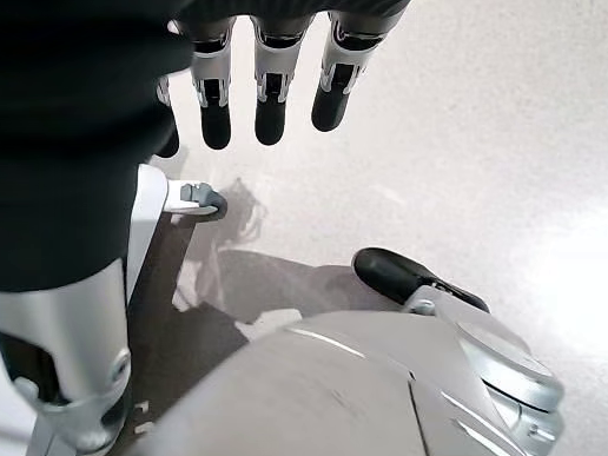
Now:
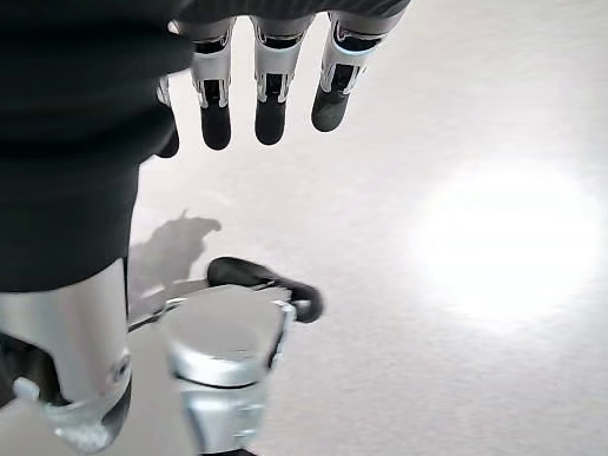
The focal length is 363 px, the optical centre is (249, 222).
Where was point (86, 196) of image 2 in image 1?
on the gripper
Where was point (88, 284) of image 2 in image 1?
on the gripper
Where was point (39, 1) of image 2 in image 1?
on the gripper
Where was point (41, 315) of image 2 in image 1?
on the gripper
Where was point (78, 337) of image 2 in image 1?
on the gripper
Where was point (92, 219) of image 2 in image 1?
on the gripper
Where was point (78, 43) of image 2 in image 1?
on the gripper
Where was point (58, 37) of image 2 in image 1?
on the gripper
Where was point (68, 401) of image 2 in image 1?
on the gripper
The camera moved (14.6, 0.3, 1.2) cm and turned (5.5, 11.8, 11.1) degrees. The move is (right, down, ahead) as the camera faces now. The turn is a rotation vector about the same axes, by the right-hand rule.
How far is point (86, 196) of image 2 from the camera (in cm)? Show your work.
Same point in image 1: it moves with the camera, so can't triangulate
Depth by eye ≈ 5.5 cm
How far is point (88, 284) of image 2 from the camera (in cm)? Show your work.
Same point in image 1: it moves with the camera, so can't triangulate
Depth by eye ≈ 6.6 cm
